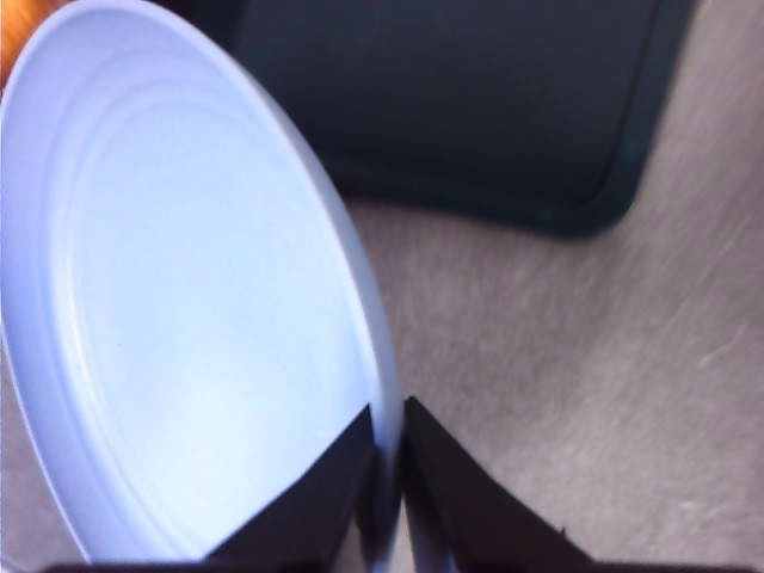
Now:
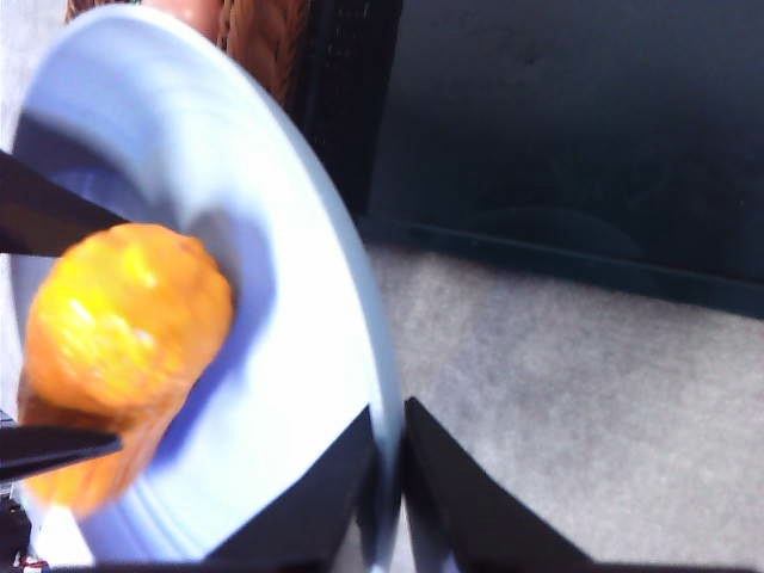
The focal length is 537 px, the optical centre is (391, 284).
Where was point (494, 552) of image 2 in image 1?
on the gripper
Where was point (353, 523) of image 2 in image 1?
on the gripper
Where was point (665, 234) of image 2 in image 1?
[470, 171]
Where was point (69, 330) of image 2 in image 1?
out of view
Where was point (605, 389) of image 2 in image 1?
[419, 289]
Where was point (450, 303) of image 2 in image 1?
hidden
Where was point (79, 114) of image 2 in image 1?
out of view
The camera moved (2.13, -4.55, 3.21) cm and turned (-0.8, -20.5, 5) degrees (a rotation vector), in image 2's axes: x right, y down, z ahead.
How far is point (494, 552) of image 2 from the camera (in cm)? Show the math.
Match in image 1: it moves with the camera, so can't triangulate
Estimated depth ~ 6.6 cm
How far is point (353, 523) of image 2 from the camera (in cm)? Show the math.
Match in image 1: it moves with the camera, so can't triangulate
Estimated depth ~ 7.8 cm
